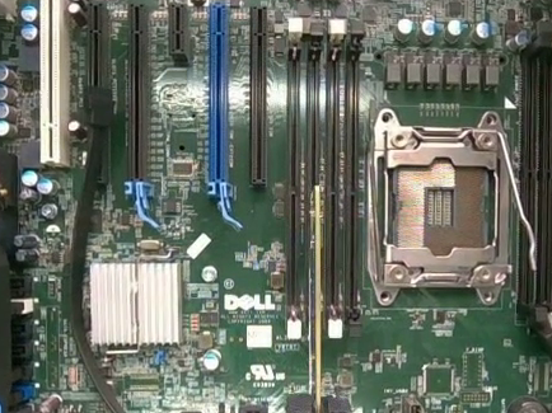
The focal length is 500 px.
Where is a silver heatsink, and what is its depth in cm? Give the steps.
Pixel: (134, 296)
Edge pixels: (90, 304), (179, 304)
Size in the image = 179 - 90 = 89 px
True size ~ 4.5 cm
Depth = focal length * true size / size in the image = 500 * 4.5 / 89 = 25.3 cm
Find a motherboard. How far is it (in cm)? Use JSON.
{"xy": [349, 196], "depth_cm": 26.1}
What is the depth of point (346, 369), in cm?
26.8
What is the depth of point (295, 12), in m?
0.261
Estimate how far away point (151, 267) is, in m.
0.256
